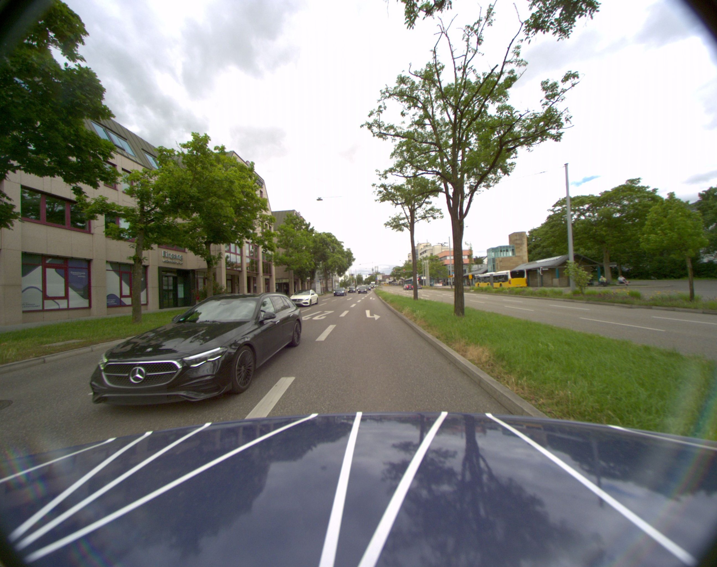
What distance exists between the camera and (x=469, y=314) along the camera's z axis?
11389 millimetres

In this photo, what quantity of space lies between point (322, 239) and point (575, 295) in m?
35.5

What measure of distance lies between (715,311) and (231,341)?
1887 cm

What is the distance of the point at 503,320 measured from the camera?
31.2 feet

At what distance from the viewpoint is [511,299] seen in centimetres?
2339

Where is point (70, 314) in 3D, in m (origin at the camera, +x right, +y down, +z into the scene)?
(-16.48, 1.60, 14.31)

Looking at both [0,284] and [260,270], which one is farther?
[260,270]

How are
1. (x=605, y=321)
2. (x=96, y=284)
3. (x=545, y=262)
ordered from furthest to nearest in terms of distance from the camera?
(x=545, y=262)
(x=96, y=284)
(x=605, y=321)

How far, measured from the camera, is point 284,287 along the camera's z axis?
4543 cm

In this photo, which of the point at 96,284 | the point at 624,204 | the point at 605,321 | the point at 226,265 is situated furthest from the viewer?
the point at 624,204

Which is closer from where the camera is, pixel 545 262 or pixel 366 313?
pixel 366 313

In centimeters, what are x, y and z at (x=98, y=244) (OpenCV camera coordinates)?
(-1615, -259, 1556)

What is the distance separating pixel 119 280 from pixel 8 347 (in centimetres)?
1208

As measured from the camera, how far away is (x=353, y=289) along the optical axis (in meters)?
59.8

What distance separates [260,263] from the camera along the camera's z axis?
30.1m

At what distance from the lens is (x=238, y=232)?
17.4 metres

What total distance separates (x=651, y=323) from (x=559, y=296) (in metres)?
12.7

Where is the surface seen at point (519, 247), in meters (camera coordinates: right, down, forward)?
(34.67, -8.42, 54.57)

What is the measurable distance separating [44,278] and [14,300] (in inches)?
71.9

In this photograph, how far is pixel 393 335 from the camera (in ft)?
27.4

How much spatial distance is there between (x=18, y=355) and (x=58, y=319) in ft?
36.2

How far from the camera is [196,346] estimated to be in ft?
11.8
